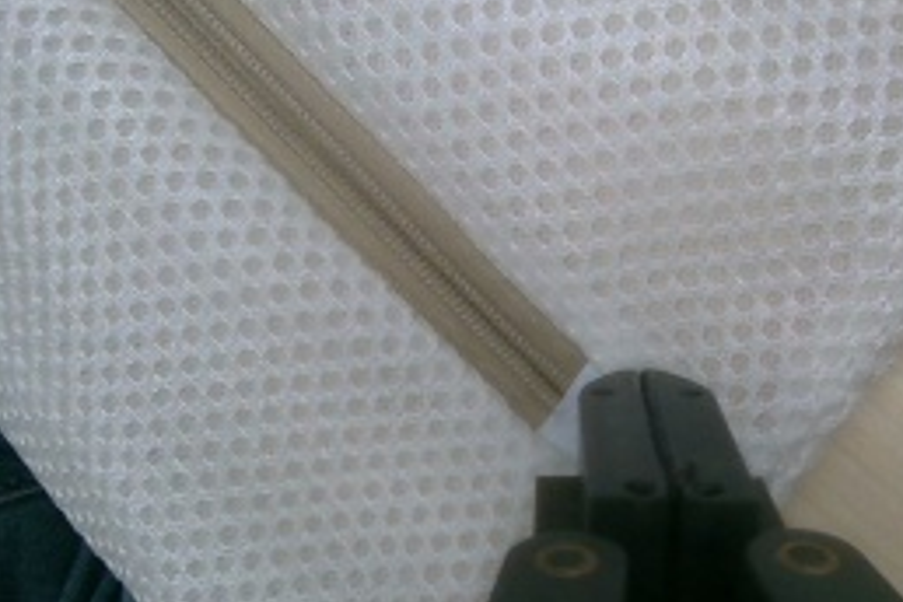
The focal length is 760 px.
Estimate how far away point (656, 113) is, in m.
0.111
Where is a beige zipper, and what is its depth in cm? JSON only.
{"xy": [337, 162], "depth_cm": 11.9}
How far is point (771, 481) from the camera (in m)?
0.104
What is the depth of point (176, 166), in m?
0.119
